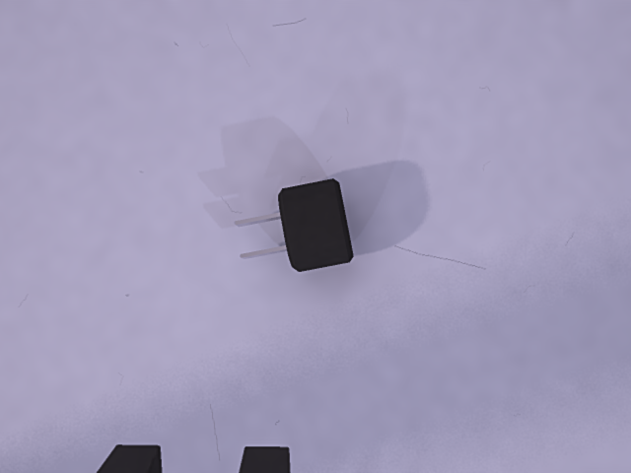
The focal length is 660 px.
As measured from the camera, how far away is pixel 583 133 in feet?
0.849

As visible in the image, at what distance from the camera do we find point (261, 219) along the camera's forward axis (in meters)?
0.249

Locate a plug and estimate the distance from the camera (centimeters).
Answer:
[310,226], 23.7 centimeters

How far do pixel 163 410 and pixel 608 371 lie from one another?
17.2 centimetres

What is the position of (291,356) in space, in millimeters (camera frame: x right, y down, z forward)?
(-9, 47, 258)

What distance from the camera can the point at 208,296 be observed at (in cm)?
26.3

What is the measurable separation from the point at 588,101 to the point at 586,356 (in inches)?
3.93

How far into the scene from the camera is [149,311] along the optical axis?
0.264 metres

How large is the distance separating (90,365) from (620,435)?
0.674 ft

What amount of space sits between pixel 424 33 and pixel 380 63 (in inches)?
0.87

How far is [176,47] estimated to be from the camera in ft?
0.906

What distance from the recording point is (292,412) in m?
0.255

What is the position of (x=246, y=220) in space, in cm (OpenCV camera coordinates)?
(-2.6, -0.6, 24.9)

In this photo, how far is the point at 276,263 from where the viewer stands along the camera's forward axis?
262 millimetres

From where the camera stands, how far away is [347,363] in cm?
25.6
